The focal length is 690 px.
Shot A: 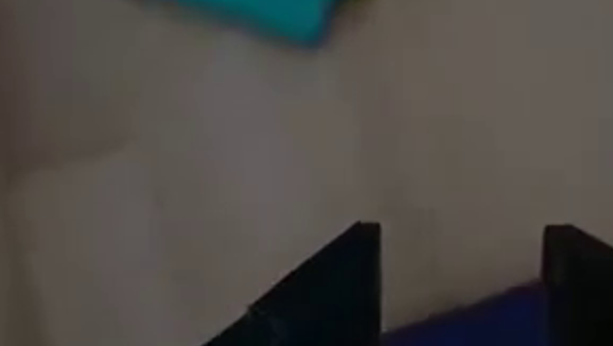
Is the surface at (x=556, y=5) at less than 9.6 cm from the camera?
No

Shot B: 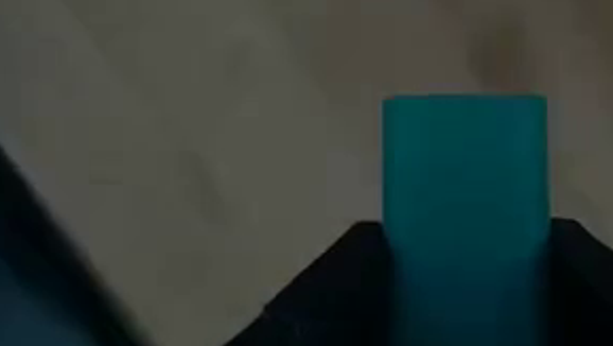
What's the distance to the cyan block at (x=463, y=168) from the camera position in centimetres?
Maybe 9.3 cm.

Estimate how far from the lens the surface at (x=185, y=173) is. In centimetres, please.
Looks like 23.5 cm.

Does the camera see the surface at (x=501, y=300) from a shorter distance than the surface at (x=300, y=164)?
Yes

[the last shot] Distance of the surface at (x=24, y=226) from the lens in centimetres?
About 25.5 cm from the camera.

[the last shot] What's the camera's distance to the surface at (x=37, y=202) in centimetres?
Depth: 25.1 cm.

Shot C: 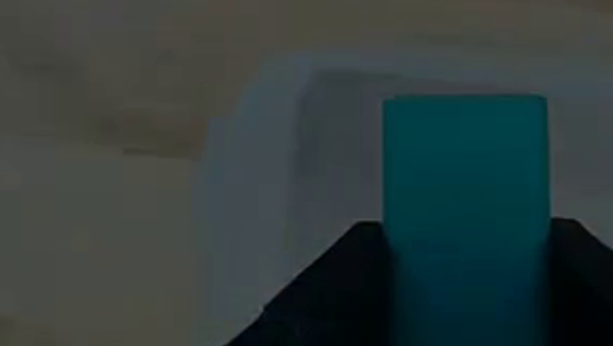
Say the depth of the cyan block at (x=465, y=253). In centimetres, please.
Its depth is about 9.3 cm.

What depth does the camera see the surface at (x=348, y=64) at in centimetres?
About 15.7 cm.

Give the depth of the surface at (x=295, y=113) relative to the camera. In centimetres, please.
About 16.3 cm from the camera.

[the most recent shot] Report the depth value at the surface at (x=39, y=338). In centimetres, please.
19.1 cm.

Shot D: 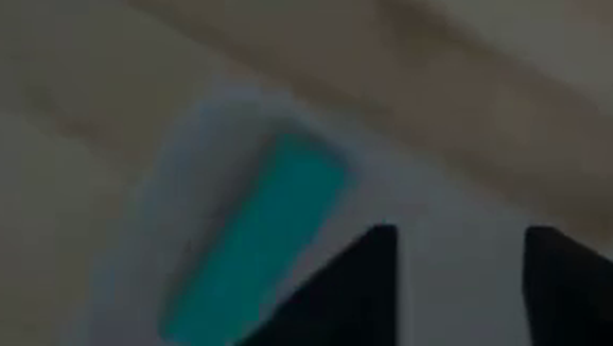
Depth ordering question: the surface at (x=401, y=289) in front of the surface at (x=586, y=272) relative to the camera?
No

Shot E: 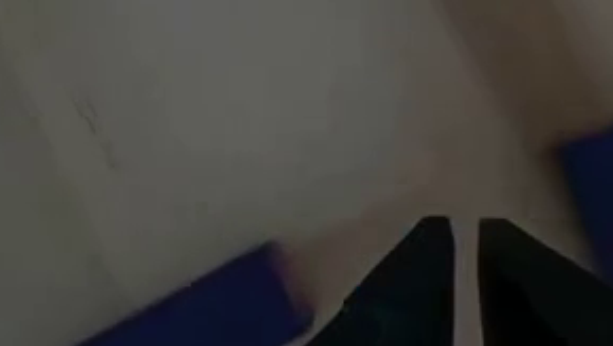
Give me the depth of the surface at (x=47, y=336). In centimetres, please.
The surface at (x=47, y=336) sits about 19.8 cm away.

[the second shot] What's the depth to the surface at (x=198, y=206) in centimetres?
Approximately 23.7 cm.

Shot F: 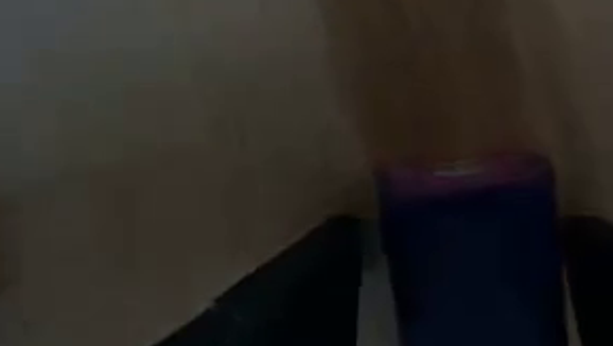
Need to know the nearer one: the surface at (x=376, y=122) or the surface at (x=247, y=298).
Pretty sure it's the surface at (x=247, y=298).

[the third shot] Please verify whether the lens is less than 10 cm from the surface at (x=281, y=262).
No

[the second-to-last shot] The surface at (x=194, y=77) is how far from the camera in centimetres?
Approximately 18.6 cm.

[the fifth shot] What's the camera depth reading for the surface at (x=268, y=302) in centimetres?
The surface at (x=268, y=302) sits about 17.3 cm away.

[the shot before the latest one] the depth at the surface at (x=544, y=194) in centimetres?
Maybe 17.2 cm.

